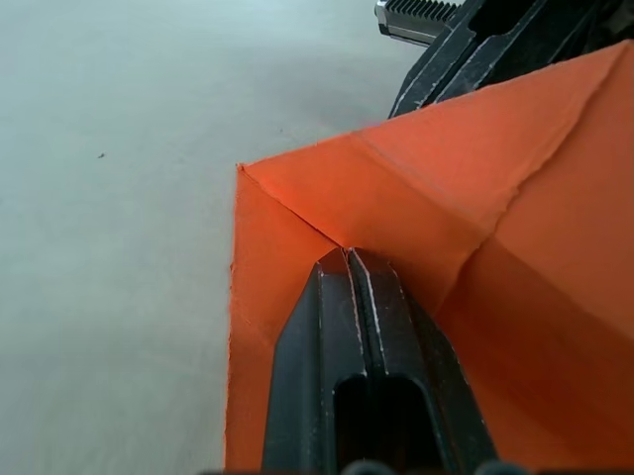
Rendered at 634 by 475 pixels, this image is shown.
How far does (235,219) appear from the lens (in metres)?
0.104

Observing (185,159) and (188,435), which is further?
(185,159)

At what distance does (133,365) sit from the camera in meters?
0.089

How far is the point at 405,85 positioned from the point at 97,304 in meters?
0.095

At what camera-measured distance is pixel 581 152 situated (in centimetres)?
7.0

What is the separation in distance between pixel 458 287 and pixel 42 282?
0.102 meters

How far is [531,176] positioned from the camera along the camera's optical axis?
0.073m

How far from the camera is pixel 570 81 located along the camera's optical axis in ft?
0.227

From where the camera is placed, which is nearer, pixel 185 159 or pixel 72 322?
pixel 72 322

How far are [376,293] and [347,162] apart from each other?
0.036m

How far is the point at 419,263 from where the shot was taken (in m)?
0.089

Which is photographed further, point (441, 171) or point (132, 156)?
point (132, 156)

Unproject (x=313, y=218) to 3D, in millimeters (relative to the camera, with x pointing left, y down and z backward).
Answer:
(1, -5, -105)

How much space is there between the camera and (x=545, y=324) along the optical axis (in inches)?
2.97

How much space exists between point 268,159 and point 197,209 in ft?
0.094

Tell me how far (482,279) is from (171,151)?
10.5 cm

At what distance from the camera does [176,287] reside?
102 mm

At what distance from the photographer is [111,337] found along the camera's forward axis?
9.2cm

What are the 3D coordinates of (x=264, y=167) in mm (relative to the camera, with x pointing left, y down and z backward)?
(15, -19, -107)

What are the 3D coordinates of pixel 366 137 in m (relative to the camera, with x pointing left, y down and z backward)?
(-0.011, -0.023, -0.088)
